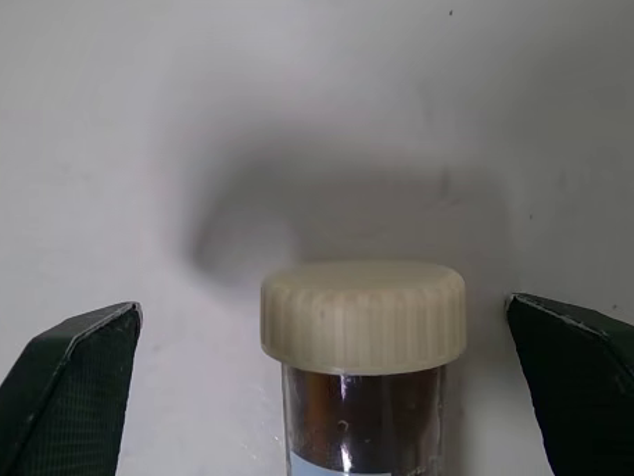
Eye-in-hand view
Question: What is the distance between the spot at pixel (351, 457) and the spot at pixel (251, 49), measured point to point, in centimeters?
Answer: 7.6 cm

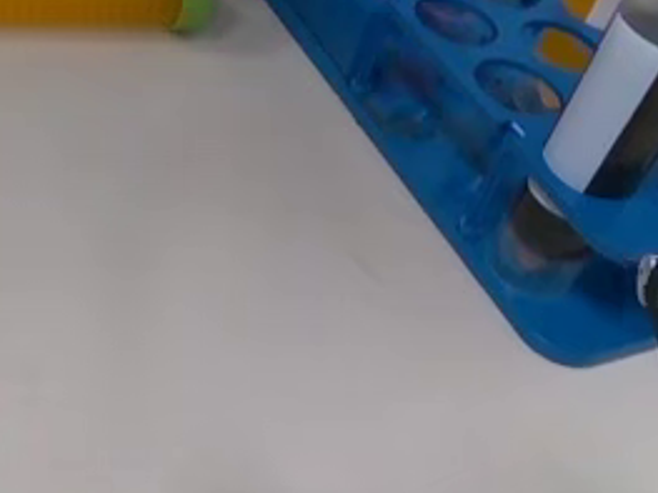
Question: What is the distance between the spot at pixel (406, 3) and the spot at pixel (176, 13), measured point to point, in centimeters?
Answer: 7.7 cm

